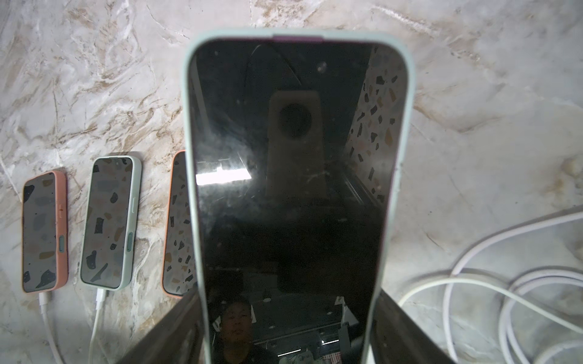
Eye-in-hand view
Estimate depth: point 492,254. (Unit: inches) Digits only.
6.2
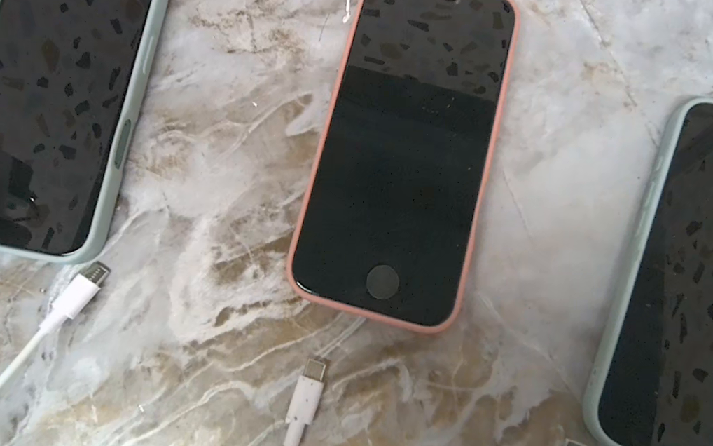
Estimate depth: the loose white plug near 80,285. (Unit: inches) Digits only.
7.9
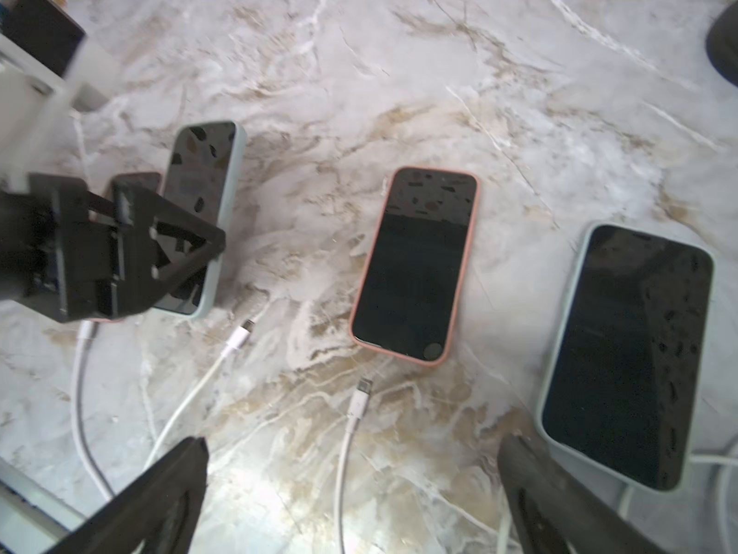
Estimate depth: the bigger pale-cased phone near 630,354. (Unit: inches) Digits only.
7.8
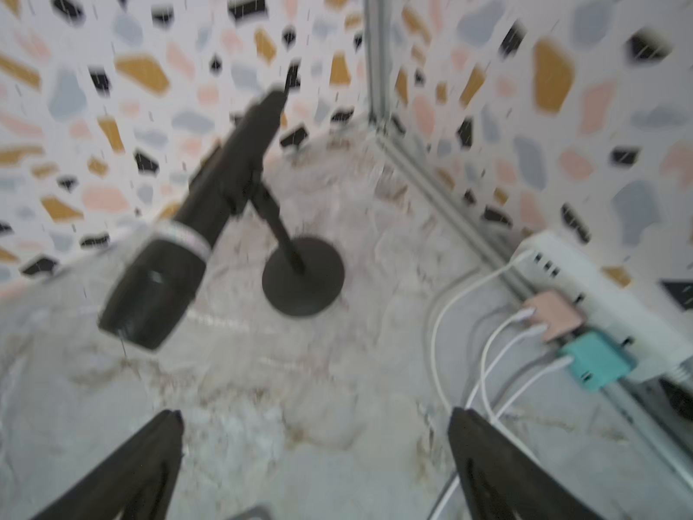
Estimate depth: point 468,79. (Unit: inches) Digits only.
14.1
